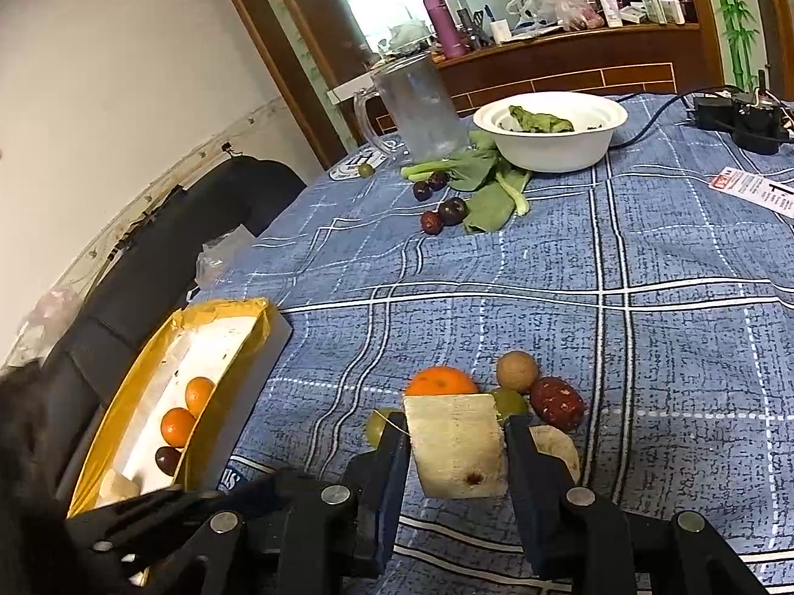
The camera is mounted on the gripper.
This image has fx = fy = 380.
Judging by the image, how wide do you think the rough tan ball-shaped fruit near (517, 372) is (centimetres)?
Answer: Roughly 2.1 cm.
Which is further into the scene, the rough tan ball-shaped fruit near (517, 372) or the dark fruit near (432, 225)?
Answer: Looks like the dark fruit.
Estimate how far the white bowl near (595, 116) lies from the rough tan ball-shaped fruit near (517, 372) in the physical scene. Give it in centimetres.
Answer: Approximately 30.7 cm.
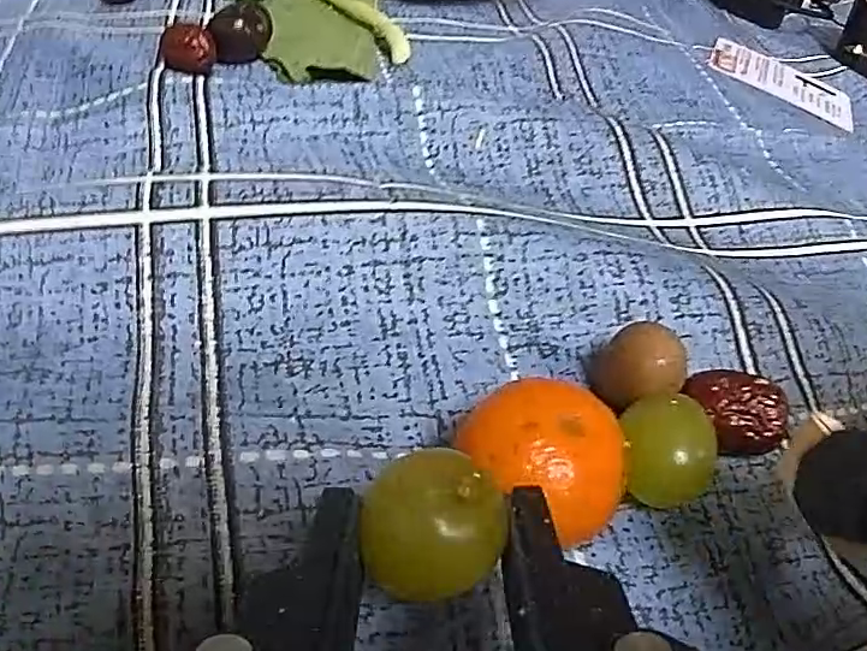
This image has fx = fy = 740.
Judging by the image, how wide do you think the round green grape near (433, 524) is (centimetres)?
Answer: Roughly 2.6 cm.
Which is further into the scene, the blue cloth or the round green grape near (433, 524)?
Answer: Looks like the blue cloth.
Estimate how far the blue cloth near (146, 306) lies from the round green grape near (433, 524) in the physical scene. Give it in centimetres.
Answer: Approximately 9.9 cm.
